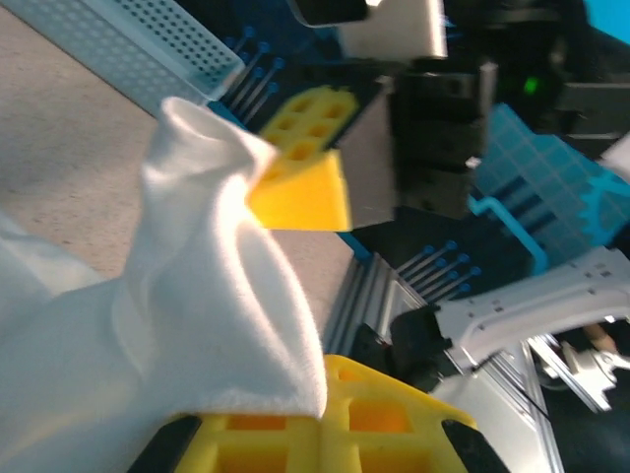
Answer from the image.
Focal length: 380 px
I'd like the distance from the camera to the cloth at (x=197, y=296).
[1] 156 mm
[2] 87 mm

2

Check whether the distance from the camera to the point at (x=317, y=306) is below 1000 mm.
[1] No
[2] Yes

2

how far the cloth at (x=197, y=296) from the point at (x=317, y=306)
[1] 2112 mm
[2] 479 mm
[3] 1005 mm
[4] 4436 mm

2

